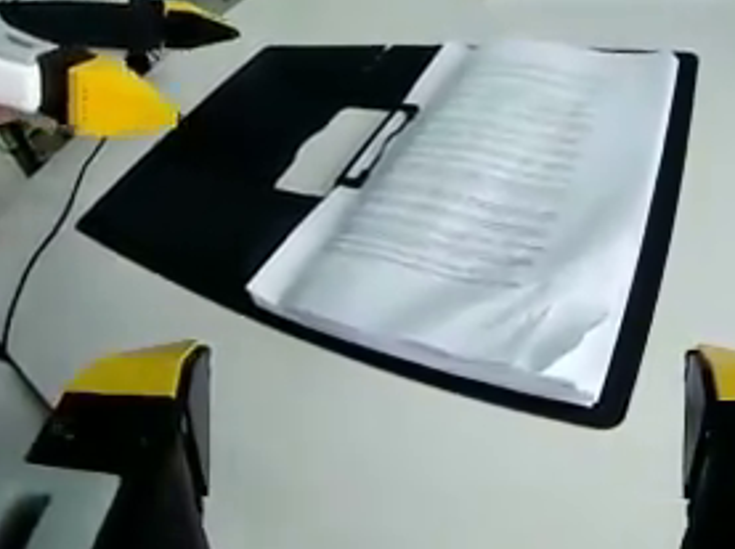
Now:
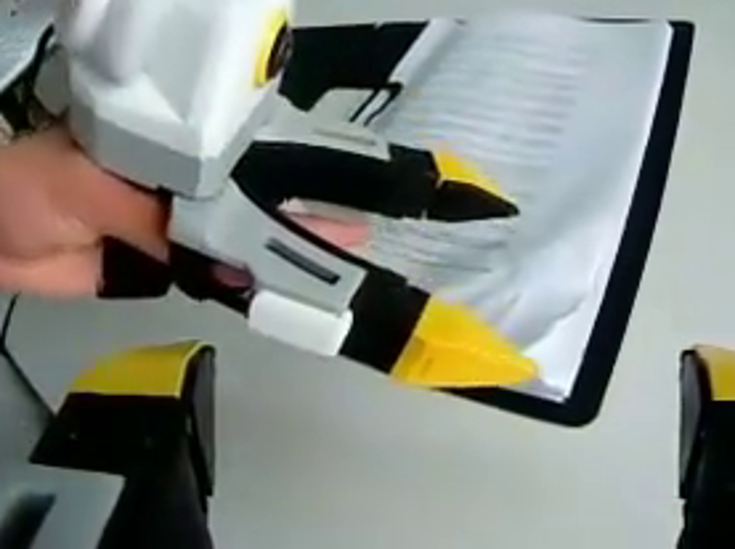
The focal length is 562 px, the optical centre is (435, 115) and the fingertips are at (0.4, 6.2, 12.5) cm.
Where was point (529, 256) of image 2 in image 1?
[556, 271]
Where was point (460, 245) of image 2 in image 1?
[489, 261]
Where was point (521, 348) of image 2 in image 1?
[552, 358]
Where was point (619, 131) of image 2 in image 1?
[632, 156]
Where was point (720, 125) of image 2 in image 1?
[723, 151]
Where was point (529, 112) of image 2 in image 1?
[546, 137]
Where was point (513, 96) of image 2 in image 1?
[530, 121]
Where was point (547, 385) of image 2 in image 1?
[577, 391]
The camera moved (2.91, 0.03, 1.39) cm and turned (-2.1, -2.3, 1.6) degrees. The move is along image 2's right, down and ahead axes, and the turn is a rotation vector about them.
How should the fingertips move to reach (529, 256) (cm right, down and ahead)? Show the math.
Match in image 1: (556, 271)
Lens distortion: small
With the camera's turn undone = (556, 271) rotated by (2.1, 2.3, -1.6) degrees = (583, 247)
Shift in x = 583 − 529 = 54 px
Pixels from centre = 583 − 435 = 148 px
Depth = (focal length × move right − pixels from centre × move ahead) ÷ shift = (562 × 2.91 − 148 × 1.39) ÷ 54 = (1635.42 − 205.72) ÷ 54 = 1429.7 ÷ 54 = 26.5 cm
Right of the camera ≈ 4.6 cm
Down from the camera ≈ 6.9 cm
Offset = (right, down, depth) − fingertips = (4.6, 6.9, 26.5) − (0.4, 6.2, 12.5) = (4.2, 0.7, 14.0) cm
Would closing now pinch that exact spot? no
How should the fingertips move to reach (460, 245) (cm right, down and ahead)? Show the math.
Match in image 1: (489, 261)
Lens distortion: small
With the camera's turn undone = (489, 261) rotated by (2.1, 2.3, -1.6) degrees = (515, 238)
Shift in x = 515 − 460 = 55 px
Pixels from centre = 515 − 435 = 80 px
Depth = (focal length × move right − pixels from centre × move ahead) ÷ shift = (562 × 2.91 − 80 × 1.39) ÷ 55 = (1635.42 − 111.2) ÷ 55 = 1524.22 ÷ 55 = 27.7 cm
Right of the camera ≈ 1.3 cm
Down from the camera ≈ 6.6 cm
Offset = (right, down, depth) − fingertips = (1.3, 6.6, 27.7) − (0.4, 6.2, 12.5) = (0.9, 0.4, 15.2) cm
Would closing now pinch that exact spot? no
